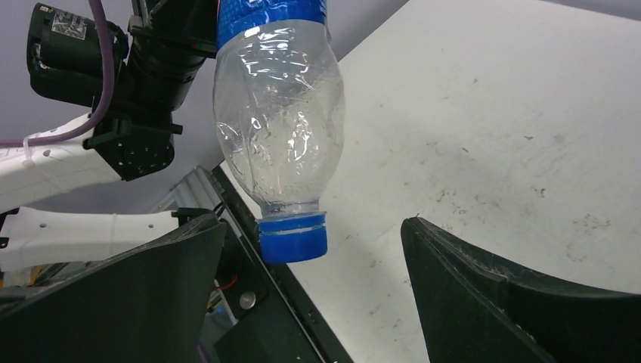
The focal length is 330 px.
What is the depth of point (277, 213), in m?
0.13
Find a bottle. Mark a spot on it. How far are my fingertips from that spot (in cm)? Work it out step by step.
Where the fingertips would meet: pixel (311, 221), depth ≈ 14.9 cm
Bottle: pixel (279, 92), depth ≈ 12.6 cm
Ahead = object depth − fingertip depth = 12.6 − 14.9 = -2.3 cm
Right of the fingertips ≈ -1.2 cm
Down from the fingertips ≈ -5.2 cm
Distance = √(ahead² + right² + down²) = √((-2.3)² + (-1.2)² + (-5.2)²) = 5.8 cm
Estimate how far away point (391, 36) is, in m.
0.76
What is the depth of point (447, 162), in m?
0.54
